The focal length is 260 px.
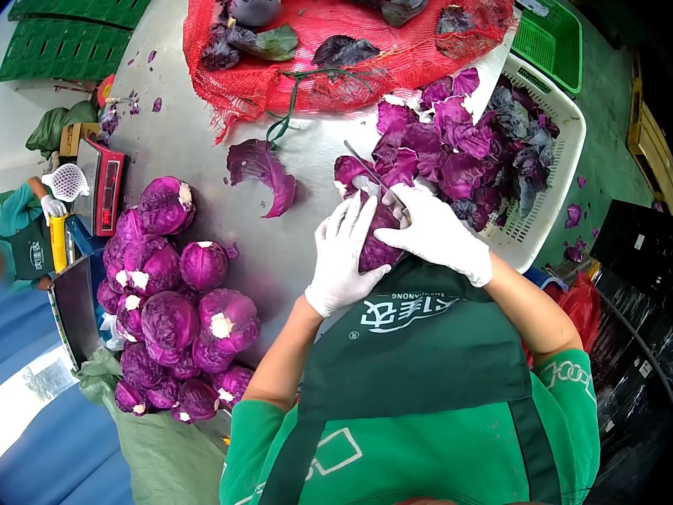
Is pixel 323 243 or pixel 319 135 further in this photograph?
pixel 319 135

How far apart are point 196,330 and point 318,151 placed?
394 mm

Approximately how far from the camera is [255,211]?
491 millimetres

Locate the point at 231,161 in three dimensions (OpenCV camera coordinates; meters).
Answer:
(-0.187, -0.166, 0.423)

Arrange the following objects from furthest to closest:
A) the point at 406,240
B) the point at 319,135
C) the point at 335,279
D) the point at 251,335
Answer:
the point at 251,335
the point at 319,135
the point at 335,279
the point at 406,240

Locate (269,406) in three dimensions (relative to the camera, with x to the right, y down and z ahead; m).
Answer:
(-0.083, 0.198, 0.283)

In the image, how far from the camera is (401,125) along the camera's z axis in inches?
13.77

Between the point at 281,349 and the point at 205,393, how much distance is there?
1.116 feet

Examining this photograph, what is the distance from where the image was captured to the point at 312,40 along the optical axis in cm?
34.6

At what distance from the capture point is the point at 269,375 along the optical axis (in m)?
0.327

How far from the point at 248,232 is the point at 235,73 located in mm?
311

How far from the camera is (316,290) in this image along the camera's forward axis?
1.123ft

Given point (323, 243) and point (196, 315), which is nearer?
point (323, 243)

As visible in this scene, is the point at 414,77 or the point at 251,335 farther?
the point at 251,335

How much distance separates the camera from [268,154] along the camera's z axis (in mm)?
432

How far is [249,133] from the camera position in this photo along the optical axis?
0.446 m

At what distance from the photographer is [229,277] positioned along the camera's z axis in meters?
0.541

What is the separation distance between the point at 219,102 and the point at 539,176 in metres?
0.889

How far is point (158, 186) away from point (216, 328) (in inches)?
11.88

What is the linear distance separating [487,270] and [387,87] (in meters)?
0.293

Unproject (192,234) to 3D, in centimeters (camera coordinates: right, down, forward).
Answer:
(-33.2, -4.3, 53.4)

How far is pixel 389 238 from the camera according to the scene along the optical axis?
1.004 feet

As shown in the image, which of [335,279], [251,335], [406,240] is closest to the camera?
[406,240]
